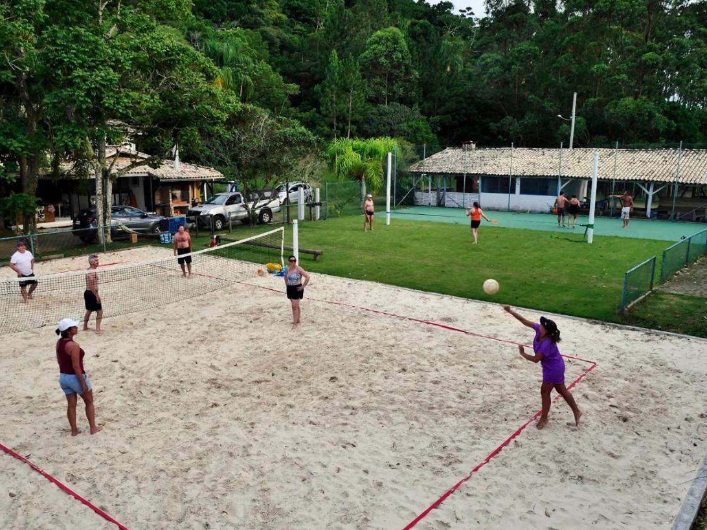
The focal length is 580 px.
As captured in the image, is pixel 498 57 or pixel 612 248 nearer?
pixel 612 248

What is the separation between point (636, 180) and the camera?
33.4 m

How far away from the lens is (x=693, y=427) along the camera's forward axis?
28.0 feet

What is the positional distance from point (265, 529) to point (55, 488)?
2.75 metres

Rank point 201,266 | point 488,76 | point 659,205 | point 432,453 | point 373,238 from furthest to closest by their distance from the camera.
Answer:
point 488,76 > point 659,205 > point 373,238 > point 201,266 > point 432,453

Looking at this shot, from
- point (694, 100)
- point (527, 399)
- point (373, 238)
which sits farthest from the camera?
point (694, 100)

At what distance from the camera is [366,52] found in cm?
5726

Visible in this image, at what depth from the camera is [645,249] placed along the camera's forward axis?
22359 mm

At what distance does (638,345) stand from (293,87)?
46737mm

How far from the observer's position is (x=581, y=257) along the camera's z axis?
20682 mm

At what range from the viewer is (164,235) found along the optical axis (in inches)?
948

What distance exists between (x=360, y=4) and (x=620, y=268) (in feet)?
181

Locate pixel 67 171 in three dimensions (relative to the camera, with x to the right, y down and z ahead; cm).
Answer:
(-1407, -461, 2810)

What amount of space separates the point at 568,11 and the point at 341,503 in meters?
62.2

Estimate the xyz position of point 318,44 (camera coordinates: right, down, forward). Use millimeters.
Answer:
(-3642, -22619, 59319)

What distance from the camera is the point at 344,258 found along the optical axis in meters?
20.8

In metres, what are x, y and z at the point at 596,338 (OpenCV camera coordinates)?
(5.19, 1.57, 12.38)

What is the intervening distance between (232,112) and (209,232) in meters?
5.61

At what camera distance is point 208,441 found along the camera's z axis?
8.09 metres

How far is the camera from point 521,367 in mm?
10771

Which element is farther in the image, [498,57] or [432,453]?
[498,57]

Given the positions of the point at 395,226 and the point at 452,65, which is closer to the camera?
the point at 395,226

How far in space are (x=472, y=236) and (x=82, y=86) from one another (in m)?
16.0
